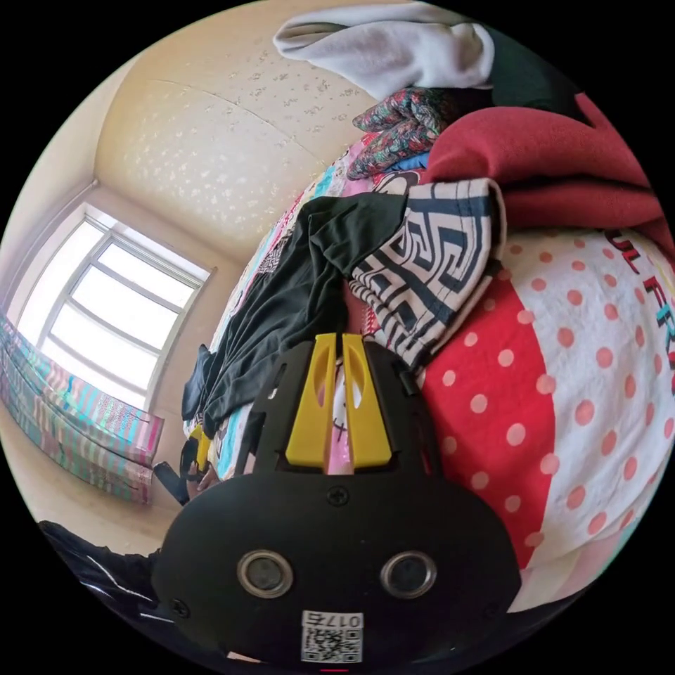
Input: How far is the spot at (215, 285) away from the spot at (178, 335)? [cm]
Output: 64.5 centimetres
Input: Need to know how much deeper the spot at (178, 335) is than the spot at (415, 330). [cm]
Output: 130.8 centimetres
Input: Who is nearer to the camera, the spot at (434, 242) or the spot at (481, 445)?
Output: The spot at (481, 445)
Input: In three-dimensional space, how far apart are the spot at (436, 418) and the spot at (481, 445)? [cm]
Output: 2.7 centimetres
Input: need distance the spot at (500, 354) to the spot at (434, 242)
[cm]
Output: 8.7 centimetres
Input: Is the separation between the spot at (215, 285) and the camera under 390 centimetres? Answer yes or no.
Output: Yes
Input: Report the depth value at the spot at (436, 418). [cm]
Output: 8.9 centimetres
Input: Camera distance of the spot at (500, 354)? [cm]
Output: 7.3 centimetres
